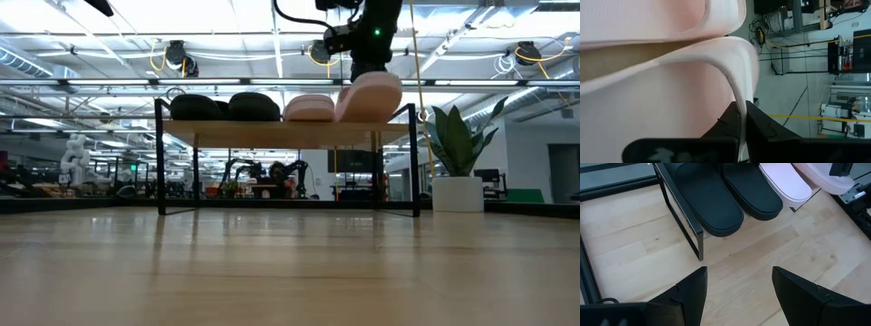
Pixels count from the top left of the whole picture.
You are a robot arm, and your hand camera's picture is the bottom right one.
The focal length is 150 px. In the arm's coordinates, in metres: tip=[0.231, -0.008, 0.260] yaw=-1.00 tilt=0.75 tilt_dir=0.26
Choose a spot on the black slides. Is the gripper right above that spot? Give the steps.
Black slides: at (711, 206)
Going straight down, the gripper lands at: (701, 291)
Gap right in the image ≈ -0.007 m (as if seen from straight overhead; perspective puts the point's pixel right of the landing spot)
Gap up in the image ≈ 0.130 m
Image right, in the arm's axes = (cos(yaw), sin(yaw)) = (cos(-1.00), sin(-1.00)) = (0.540, -0.841)
Image up, in the arm's axes = (-sin(yaw), cos(yaw)) = (0.841, 0.540)
Move = gap right × image right + gap up × image up = -0.007 × (0.540, -0.841) + 0.130 × (0.841, 0.540) = (0.106, 0.076) m
New position = tip + move = (0.231, -0.008) + (0.106, 0.076) = (0.337, 0.068) m
Distance to move = √(0.106² + 0.076²) = 0.130 m
Lined up (within 0.02 m)? 0.130 ≥ 0.02, so no
